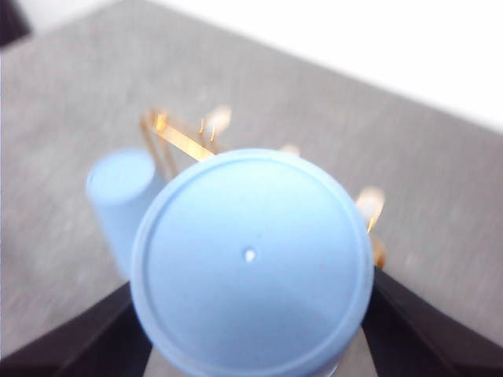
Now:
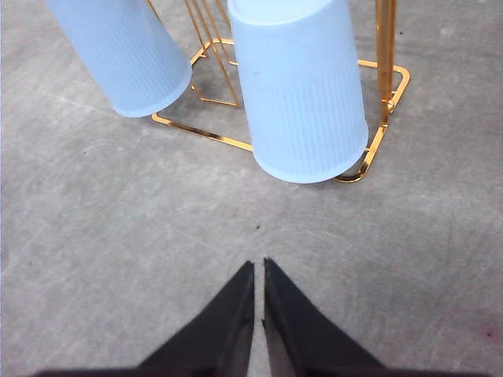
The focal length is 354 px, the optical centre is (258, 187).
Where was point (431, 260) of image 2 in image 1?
out of view
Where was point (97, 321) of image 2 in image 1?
out of view
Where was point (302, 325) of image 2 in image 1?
on the gripper
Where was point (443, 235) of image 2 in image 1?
out of view
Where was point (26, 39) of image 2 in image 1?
[46, 119]
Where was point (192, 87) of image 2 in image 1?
hidden
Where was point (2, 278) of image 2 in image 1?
out of view
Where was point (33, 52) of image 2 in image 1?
[51, 137]
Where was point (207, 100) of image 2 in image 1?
hidden
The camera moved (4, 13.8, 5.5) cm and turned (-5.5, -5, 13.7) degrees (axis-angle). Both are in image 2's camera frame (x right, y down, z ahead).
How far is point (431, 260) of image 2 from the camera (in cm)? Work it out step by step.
Same point in image 1: out of view, so can't triangulate
Depth ≈ 23.1 cm
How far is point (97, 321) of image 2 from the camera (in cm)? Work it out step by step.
Same point in image 1: out of view, so can't triangulate
Depth ≈ 26.6 cm
